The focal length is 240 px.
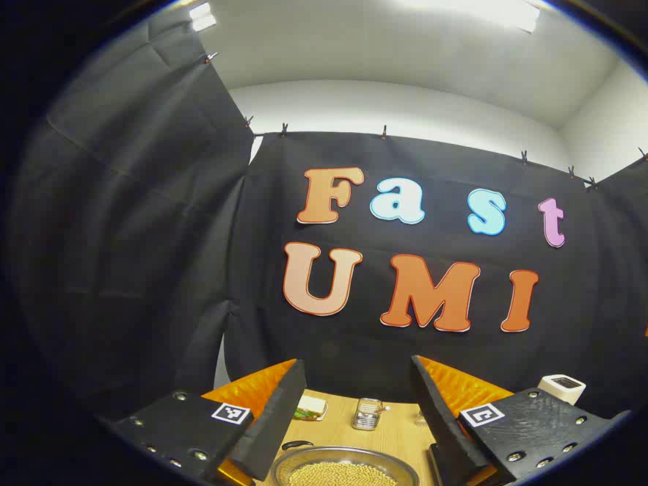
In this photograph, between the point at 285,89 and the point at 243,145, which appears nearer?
the point at 243,145

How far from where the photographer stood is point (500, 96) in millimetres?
1000

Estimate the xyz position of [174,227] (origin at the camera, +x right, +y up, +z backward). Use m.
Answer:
(-0.488, 0.055, -0.648)

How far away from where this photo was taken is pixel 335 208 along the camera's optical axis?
97.0 cm

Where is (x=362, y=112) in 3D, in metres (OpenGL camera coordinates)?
(0.219, 0.974, -1.310)

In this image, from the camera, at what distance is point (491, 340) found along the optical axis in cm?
67.8

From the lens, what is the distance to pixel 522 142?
925mm

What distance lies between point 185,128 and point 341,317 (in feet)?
3.138

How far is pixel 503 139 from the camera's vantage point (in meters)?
0.974

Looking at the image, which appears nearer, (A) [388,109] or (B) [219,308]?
(B) [219,308]

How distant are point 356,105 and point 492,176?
1.058 m

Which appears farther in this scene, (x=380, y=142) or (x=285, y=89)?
(x=285, y=89)

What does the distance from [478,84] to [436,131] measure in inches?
27.63

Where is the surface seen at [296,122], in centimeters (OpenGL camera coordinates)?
(-22.3, 94.9, -143.4)

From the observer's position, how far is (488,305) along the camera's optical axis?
28.08 inches

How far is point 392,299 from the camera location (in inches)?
33.27

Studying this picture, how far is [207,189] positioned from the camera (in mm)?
793

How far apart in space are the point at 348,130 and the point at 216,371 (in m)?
1.618

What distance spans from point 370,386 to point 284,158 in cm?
122.8

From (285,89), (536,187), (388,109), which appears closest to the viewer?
(536,187)

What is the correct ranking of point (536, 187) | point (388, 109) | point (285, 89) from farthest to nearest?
point (285, 89), point (388, 109), point (536, 187)

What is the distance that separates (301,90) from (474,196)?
1.567m

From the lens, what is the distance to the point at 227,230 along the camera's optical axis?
3.087 feet
